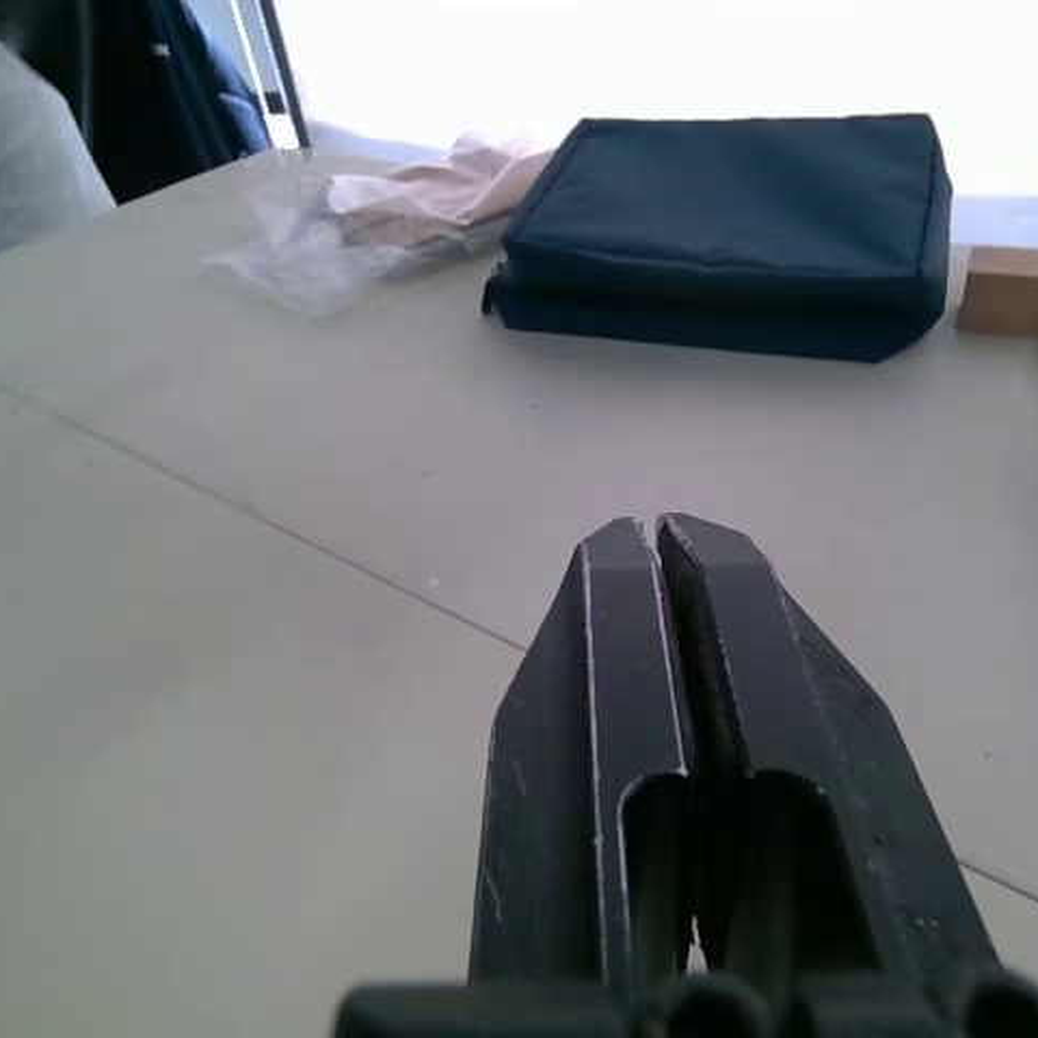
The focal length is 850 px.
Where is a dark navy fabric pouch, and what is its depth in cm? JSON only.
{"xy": [742, 228], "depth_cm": 45.4}
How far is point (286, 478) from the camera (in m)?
0.395
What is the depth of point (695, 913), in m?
0.065
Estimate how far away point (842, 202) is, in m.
0.459
